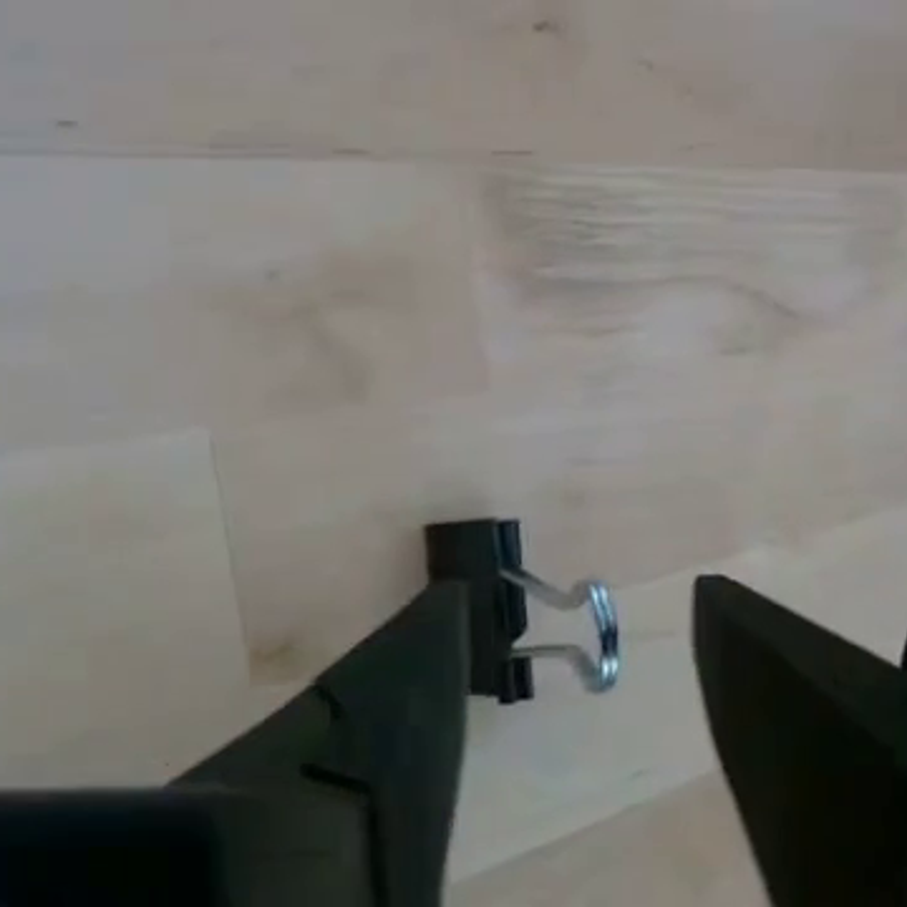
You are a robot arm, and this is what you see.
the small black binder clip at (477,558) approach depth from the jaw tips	37mm.
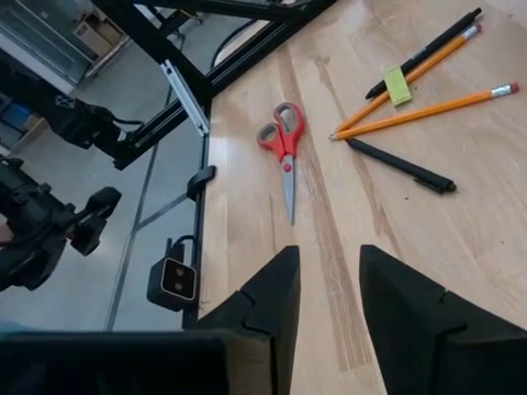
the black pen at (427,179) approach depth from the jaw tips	189mm.
